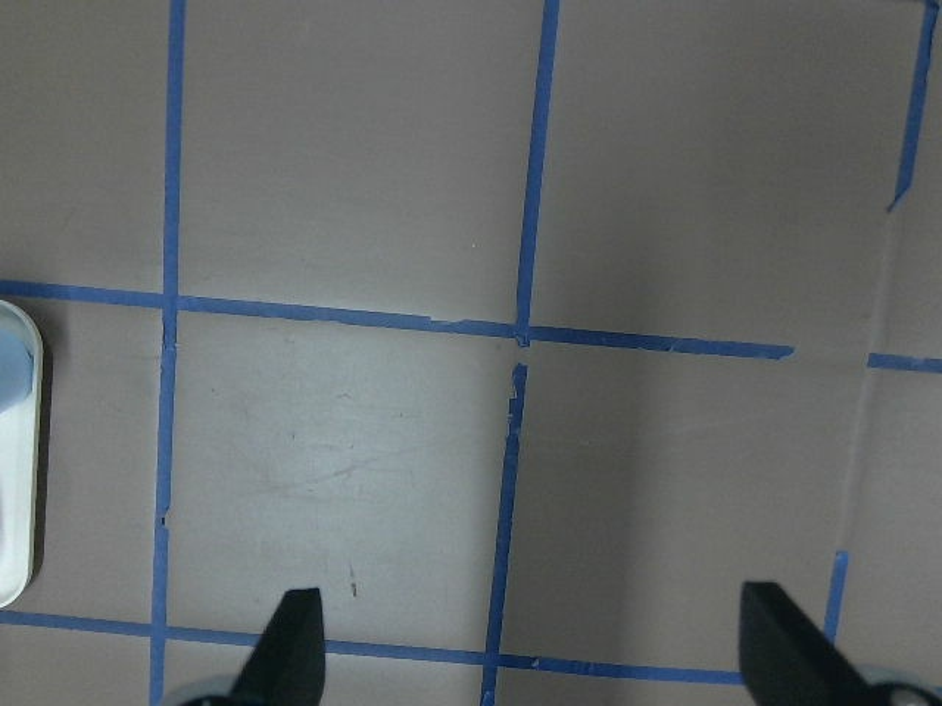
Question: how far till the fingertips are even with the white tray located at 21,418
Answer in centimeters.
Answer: About 30.0 centimeters.

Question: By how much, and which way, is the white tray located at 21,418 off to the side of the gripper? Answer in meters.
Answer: Best guess: 0.323 meters left.

